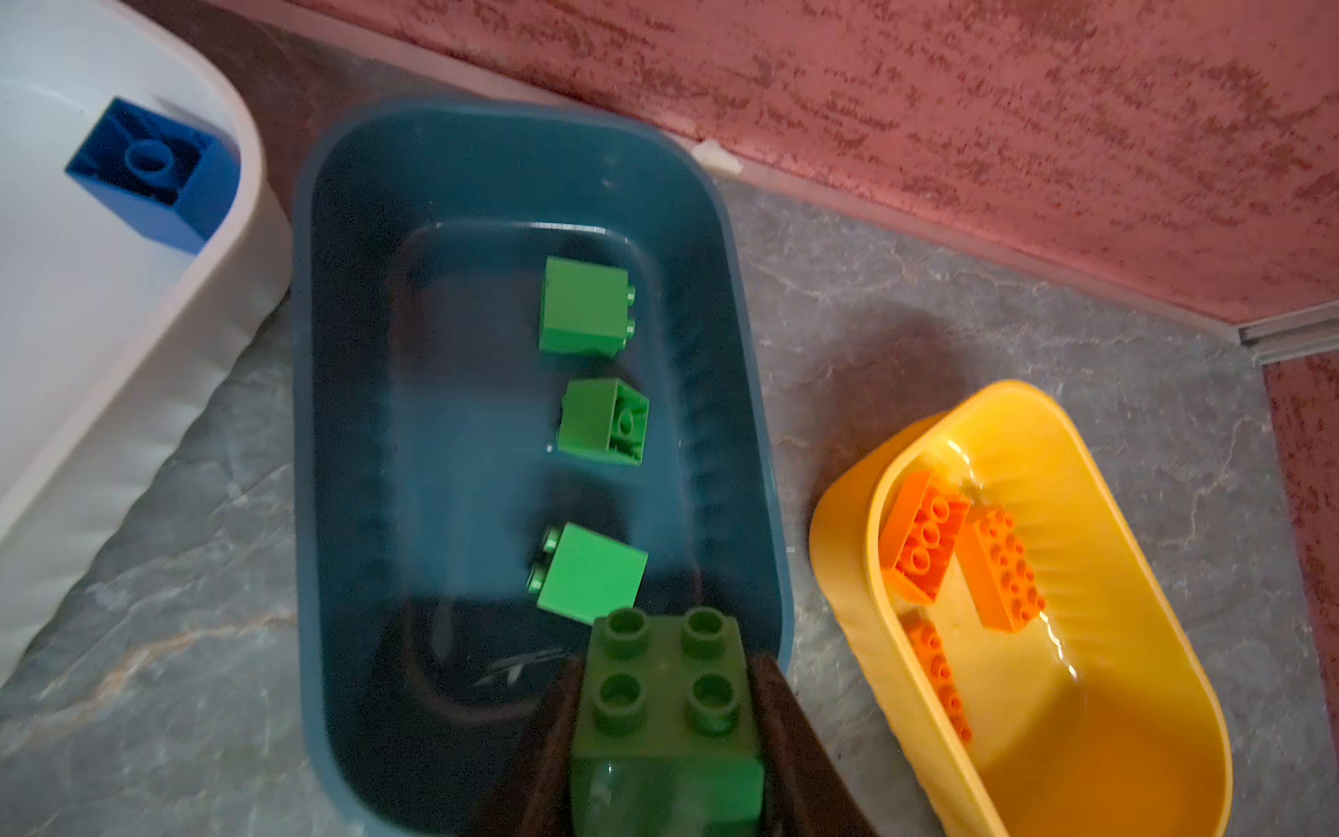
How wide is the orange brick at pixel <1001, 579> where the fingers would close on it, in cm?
~3.8 centimetres

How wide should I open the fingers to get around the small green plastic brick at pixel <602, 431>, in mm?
~40 millimetres

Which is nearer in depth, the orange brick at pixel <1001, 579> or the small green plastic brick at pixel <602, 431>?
the small green plastic brick

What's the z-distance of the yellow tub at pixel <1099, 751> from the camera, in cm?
~29.0 centimetres

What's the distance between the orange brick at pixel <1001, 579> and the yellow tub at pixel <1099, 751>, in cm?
~12.4 centimetres

